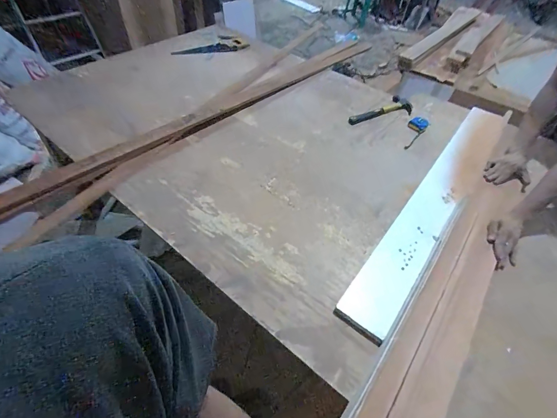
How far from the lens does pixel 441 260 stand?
0.806 meters

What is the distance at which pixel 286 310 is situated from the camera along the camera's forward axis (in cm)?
71.2

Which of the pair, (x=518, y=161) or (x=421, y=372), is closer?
(x=421, y=372)

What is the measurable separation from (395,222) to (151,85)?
1.345 m

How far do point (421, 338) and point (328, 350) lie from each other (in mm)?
209

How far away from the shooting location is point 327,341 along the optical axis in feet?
2.183

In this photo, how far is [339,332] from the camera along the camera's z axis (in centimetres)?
67.9

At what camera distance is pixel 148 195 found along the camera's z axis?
0.925 meters

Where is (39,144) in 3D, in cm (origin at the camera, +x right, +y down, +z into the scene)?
(-160.0, -43.5, 199.8)

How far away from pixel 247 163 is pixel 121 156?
1.343 ft

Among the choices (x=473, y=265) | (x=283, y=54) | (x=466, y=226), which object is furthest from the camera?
(x=283, y=54)

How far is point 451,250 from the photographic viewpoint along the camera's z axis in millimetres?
833

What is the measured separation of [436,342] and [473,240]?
35.4 centimetres

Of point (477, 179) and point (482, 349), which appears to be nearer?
point (482, 349)

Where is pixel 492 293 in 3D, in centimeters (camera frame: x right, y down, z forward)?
(54.6, 21.5, 76.2)

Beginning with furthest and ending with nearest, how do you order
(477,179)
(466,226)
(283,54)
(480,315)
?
(283,54), (477,179), (466,226), (480,315)

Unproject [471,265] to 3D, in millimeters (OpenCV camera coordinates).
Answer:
(517, 152, 799)

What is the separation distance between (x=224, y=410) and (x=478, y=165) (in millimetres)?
1102

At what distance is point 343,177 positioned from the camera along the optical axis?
3.507 ft

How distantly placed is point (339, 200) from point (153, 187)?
60.2 cm

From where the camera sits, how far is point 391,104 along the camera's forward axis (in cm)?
133.2

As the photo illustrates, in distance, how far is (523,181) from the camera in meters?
1.003

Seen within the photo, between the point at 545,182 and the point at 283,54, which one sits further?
the point at 283,54
